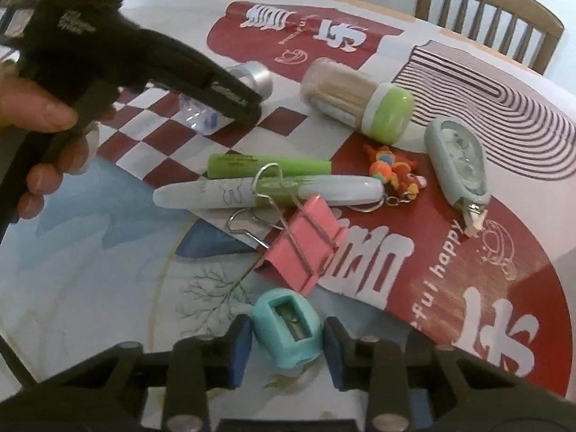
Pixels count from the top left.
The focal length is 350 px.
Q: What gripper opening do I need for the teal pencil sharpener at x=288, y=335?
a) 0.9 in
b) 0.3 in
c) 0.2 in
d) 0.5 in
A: a)
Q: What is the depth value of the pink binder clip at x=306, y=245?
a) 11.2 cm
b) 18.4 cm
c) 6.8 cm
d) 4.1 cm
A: b)
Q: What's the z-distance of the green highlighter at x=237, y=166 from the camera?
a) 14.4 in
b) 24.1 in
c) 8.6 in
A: c)
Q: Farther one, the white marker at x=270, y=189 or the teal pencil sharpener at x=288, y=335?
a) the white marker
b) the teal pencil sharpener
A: a)
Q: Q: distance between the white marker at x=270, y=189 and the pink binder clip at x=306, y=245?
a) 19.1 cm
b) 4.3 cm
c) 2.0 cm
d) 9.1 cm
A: b)
